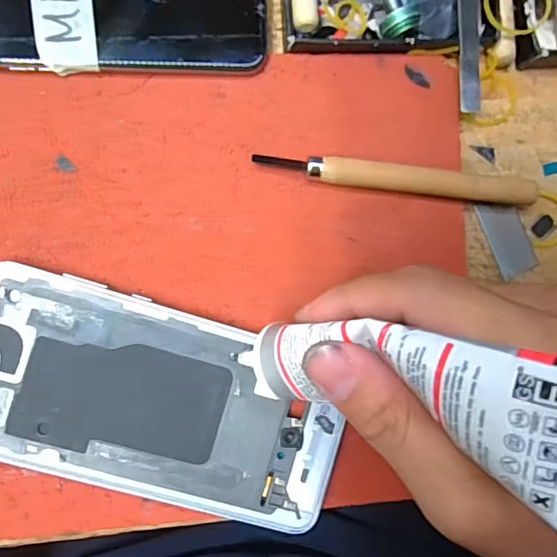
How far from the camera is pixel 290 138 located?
0.224 metres

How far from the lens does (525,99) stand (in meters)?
0.249

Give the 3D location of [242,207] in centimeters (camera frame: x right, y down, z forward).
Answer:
(-1.7, -3.1, 22.1)

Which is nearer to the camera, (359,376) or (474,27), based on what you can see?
(359,376)

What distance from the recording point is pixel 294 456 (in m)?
0.216

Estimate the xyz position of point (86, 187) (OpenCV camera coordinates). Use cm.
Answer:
(-8.3, -3.9, 21.0)

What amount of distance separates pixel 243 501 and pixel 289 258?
107mm

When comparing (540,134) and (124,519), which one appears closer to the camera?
(124,519)

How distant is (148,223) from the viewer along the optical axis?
8.45 inches

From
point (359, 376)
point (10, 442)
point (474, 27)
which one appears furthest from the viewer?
point (474, 27)

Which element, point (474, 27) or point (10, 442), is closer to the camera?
point (10, 442)

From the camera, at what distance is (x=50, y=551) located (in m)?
0.363

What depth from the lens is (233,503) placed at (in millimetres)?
211

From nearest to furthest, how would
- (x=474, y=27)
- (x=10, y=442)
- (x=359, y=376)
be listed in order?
(x=359, y=376)
(x=10, y=442)
(x=474, y=27)

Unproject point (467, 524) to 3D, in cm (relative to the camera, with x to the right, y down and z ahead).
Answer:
(5.3, 7.0, 14.3)

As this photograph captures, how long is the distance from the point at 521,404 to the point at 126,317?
0.147m

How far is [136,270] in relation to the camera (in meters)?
0.213

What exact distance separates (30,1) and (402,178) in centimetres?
17.0

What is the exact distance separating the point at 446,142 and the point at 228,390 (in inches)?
5.90

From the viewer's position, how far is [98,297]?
20.2 centimetres

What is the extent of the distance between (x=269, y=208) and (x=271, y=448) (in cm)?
10.6

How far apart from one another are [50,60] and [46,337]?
4.44 inches

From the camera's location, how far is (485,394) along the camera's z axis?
0.127 meters
